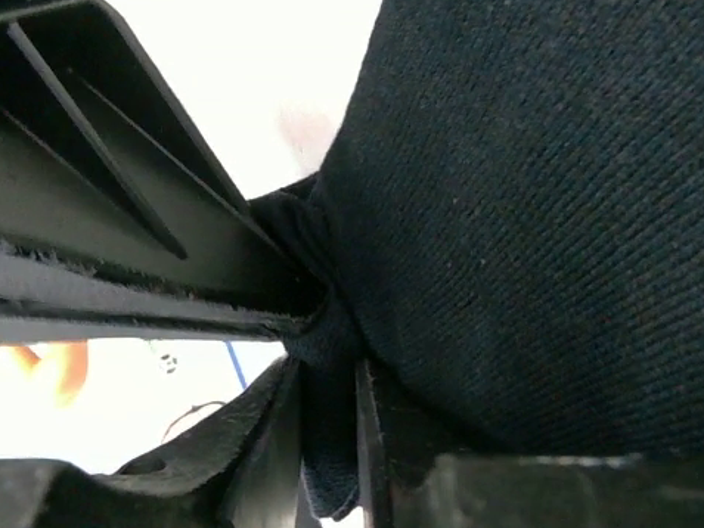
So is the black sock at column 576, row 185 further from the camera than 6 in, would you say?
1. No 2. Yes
1. No
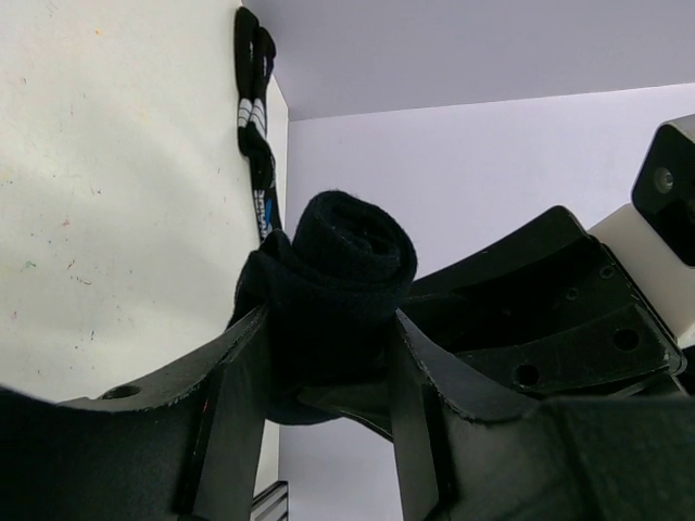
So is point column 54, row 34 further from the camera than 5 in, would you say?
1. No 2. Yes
2. Yes
